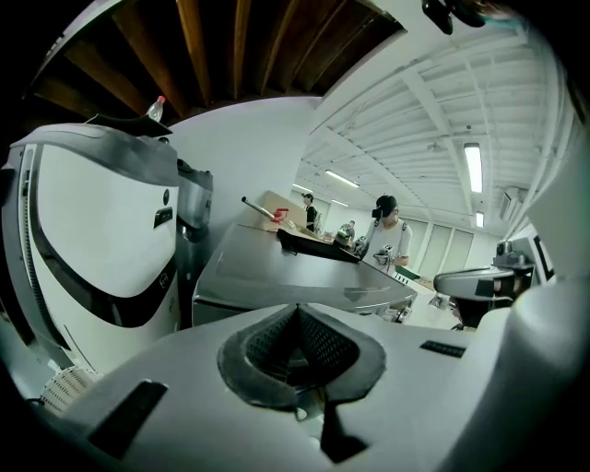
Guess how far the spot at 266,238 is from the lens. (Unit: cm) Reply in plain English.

Measured from the camera, the spot at 266,238 is 52.5 cm away.

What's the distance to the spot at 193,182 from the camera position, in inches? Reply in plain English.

From the lens, the spot at 193,182 is about 29.7 in away.

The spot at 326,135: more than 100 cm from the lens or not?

yes

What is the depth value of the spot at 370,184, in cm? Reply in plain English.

The range from the camera to the spot at 370,184 is 387.7 cm.

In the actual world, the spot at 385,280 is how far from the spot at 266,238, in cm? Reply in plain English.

Going straight from the spot at 385,280 to the spot at 266,238 covers 45.2 cm.

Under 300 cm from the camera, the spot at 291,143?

yes

